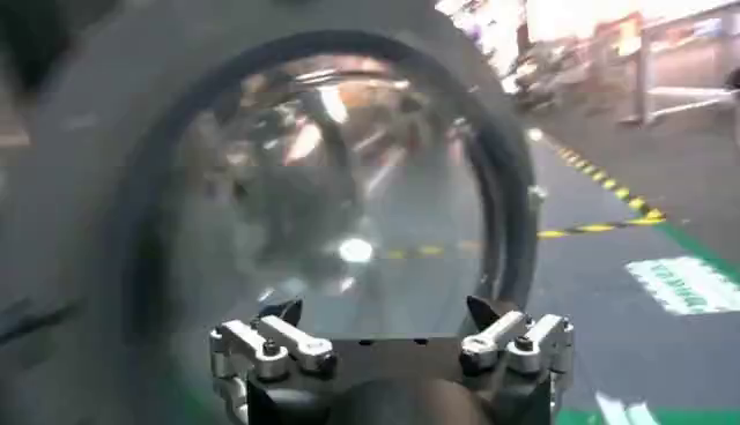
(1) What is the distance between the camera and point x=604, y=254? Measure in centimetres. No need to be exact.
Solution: ~144 centimetres
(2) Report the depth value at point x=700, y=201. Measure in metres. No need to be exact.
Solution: ~1.68 metres
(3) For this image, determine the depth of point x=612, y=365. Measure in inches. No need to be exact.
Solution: ~36 inches
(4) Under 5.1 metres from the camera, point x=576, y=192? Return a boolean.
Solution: True
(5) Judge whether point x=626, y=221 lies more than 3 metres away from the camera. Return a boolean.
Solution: False
